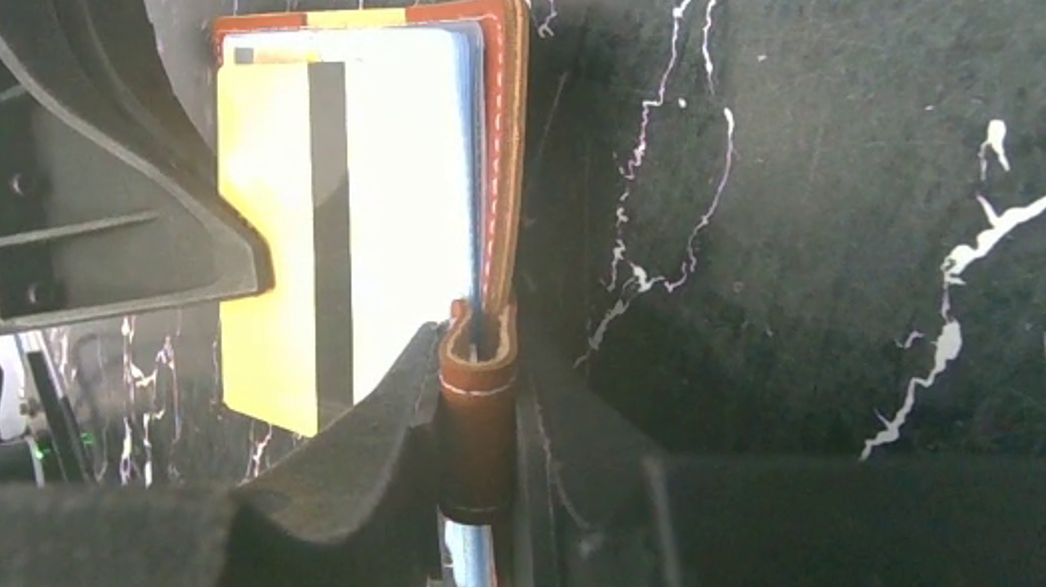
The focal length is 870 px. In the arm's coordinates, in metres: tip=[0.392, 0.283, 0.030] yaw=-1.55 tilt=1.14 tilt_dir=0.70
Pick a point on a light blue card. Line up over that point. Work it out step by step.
Light blue card: at (470, 138)
Spot straight below the gripper: (513, 318)
Error right in the image: about 0.006 m (measured in the arm's xy plane; from this camera angle, the point appears left of the landing spot)
Error up in the image: about 0.033 m
Image right, in the arm's axes = (cos(yaw), sin(yaw)) = (cos(-1.55), sin(-1.55)) = (0.021, -1.000)
Image up, in the arm's axes = (-sin(yaw), cos(yaw)) = (1.000, 0.021)
Move = error right * image right + error up * image up = 0.006 * (0.021, -1.000) + 0.033 * (1.000, 0.021) = (0.033, -0.005) m
New position = tip + move = (0.392, 0.283) + (0.033, -0.005) = (0.425, 0.278) m
Length of the move = sqrt(0.033^2 + (-0.005)^2) = 0.033 m
Already lined up (within 0.02 m)? 0.033 >= 0.02, so no
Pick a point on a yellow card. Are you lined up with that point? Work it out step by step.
Yellow card: at (274, 238)
Spot straight below the gripper: (513, 318)
Error right in the image: about -0.068 m
Error up in the image: about 0.010 m
Image right, in the arm's axes = (cos(yaw), sin(yaw)) = (cos(-1.55), sin(-1.55)) = (0.021, -1.000)
Image up, in the arm's axes = (-sin(yaw), cos(yaw)) = (1.000, 0.021)
Move = error right * image right + error up * image up = -0.068 * (0.021, -1.000) + 0.010 * (1.000, 0.021) = (0.009, 0.068) m
New position = tip + move = (0.392, 0.283) + (0.009, 0.068) = (0.401, 0.351) m
Length of the move = sqrt(0.009^2 + 0.068^2) = 0.069 m
Lined up (within 0.02 m)? 0.069 >= 0.02, so no
